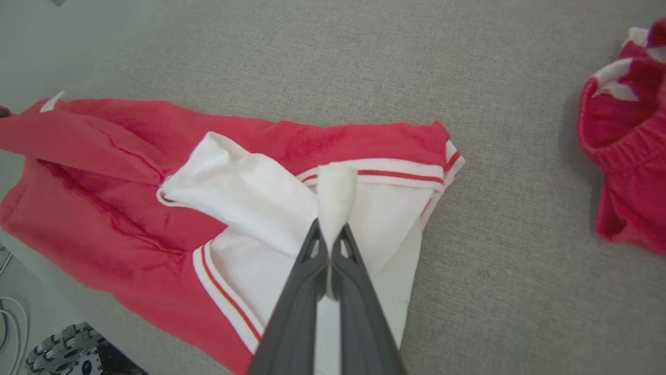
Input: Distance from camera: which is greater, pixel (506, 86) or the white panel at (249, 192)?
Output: Pixel (506, 86)
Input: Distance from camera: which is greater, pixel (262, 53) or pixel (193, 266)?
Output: Pixel (262, 53)
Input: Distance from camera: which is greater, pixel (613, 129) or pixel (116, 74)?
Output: Pixel (116, 74)
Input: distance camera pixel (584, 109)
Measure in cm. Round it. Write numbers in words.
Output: Fourteen centimetres
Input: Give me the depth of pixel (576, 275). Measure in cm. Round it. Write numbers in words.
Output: Thirteen centimetres
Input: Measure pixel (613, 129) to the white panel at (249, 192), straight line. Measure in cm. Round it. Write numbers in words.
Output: Twenty-one centimetres
